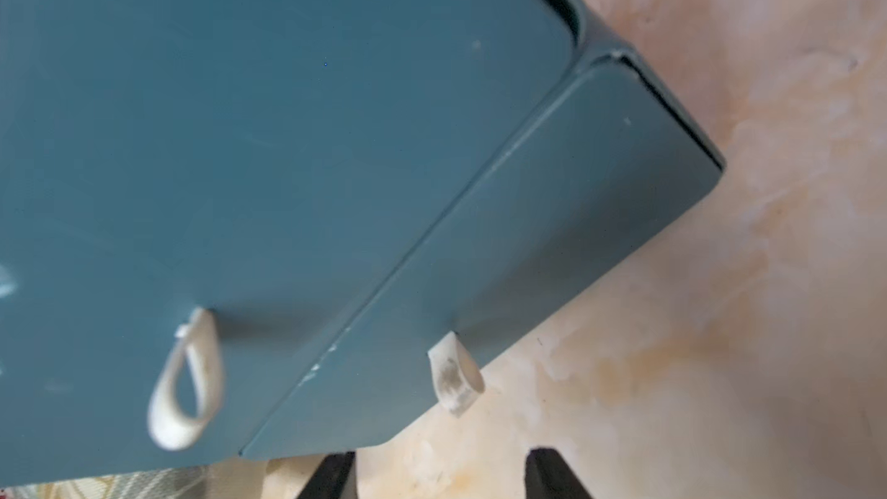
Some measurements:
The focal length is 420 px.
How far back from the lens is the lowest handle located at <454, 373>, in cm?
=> Somewhere near 12.6 centimetres.
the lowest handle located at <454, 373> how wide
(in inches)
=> The lowest handle located at <454, 373>: about 0.6 inches.
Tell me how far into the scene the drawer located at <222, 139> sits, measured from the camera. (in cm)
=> Its depth is about 6.5 centimetres.
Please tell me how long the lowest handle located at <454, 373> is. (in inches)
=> 0.9 inches.
